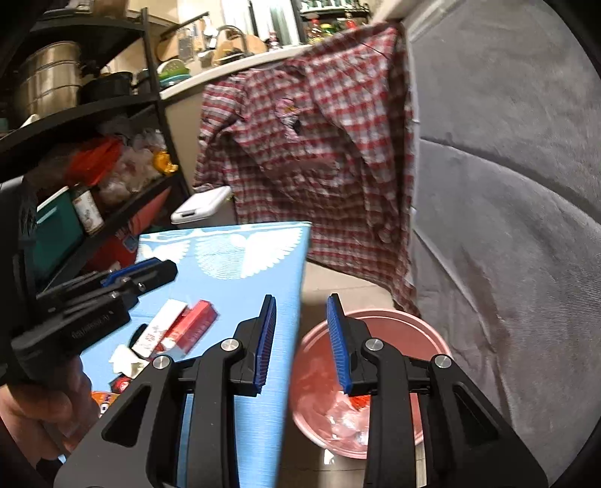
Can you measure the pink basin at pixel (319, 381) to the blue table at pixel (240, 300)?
About 8.3 in.
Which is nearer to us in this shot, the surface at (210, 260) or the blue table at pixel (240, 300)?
The blue table at pixel (240, 300).
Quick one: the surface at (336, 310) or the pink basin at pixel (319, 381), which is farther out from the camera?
The pink basin at pixel (319, 381).
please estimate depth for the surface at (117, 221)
About 20.8 in.
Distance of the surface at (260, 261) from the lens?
About 18.5 in.
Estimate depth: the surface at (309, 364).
About 14.1 in.
